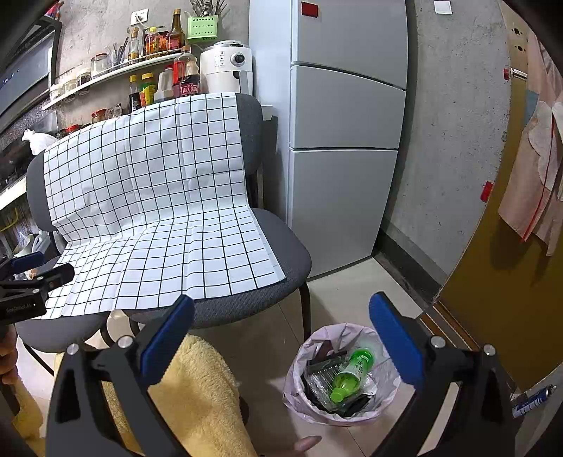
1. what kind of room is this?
a kitchen with a tiled floor
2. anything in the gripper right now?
No, the jaws are open and empty.
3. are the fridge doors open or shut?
shut
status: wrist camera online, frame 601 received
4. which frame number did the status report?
frame 601
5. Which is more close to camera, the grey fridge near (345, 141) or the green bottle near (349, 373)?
The green bottle.
